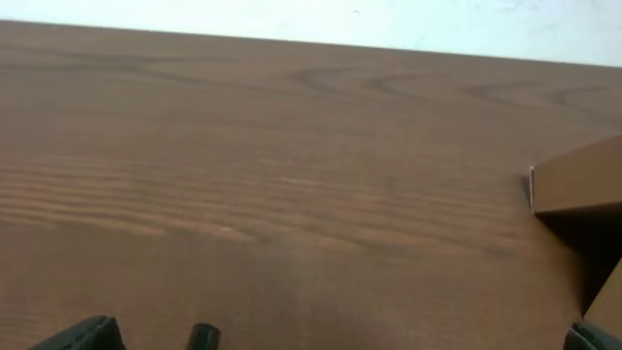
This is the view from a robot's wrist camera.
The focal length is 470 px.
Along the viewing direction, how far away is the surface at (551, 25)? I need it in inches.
21.5 in
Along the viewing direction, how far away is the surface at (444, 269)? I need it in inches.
12.3 in
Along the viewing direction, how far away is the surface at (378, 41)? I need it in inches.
22.6 in
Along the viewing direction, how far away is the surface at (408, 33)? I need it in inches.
22.3 in
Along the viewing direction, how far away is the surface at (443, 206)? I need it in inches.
14.2 in
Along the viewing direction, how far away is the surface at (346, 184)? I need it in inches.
14.9 in
